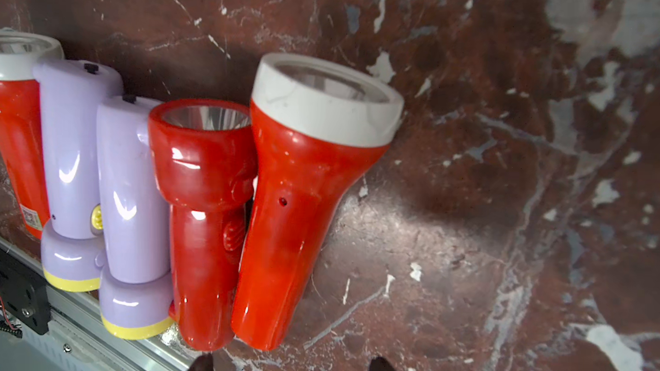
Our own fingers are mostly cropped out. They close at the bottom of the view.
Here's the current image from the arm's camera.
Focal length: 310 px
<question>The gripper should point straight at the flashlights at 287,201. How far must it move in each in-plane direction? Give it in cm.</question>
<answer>left: 0.1 cm and up: 3.8 cm</answer>
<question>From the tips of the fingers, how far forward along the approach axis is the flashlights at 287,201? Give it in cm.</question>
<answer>3.0 cm</answer>
